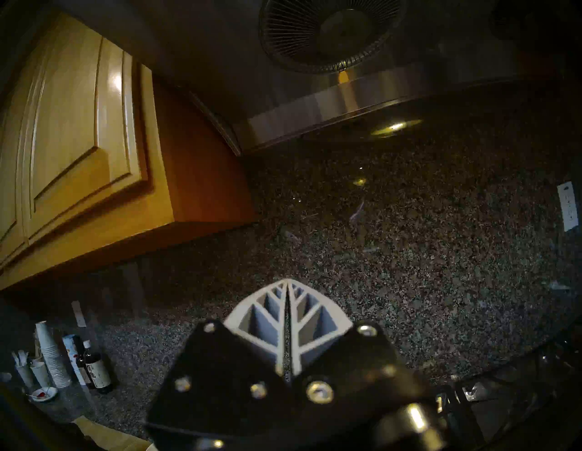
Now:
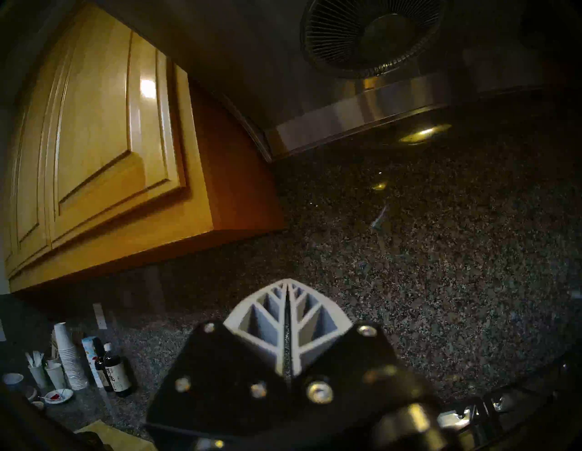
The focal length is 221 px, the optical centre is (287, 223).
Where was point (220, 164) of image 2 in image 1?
[183, 157]
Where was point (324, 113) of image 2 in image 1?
[291, 107]
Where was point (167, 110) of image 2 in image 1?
[130, 106]
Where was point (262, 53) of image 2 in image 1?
[223, 50]
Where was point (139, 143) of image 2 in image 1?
[104, 139]
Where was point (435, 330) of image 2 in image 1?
[401, 317]
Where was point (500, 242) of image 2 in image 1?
[464, 232]
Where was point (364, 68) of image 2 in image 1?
[325, 62]
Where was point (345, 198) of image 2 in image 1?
[313, 191]
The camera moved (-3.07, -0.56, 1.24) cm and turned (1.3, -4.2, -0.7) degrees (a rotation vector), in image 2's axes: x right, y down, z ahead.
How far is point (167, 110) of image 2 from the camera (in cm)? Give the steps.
Match in image 1: (130, 106)
Lens distortion: too large to triangulate
Estimated depth ~ 26.0 cm
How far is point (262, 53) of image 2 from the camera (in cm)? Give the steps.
Match in image 1: (223, 50)
Lens distortion: too large to triangulate
Estimated depth ~ 26.6 cm
